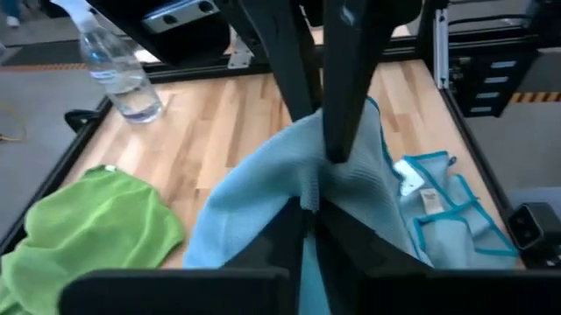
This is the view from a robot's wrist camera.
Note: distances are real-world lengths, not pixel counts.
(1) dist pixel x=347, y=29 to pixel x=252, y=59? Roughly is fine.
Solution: 643 millimetres
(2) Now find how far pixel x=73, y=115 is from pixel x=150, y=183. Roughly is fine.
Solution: 288 millimetres
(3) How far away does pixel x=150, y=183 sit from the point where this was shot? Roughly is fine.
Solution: 503 millimetres
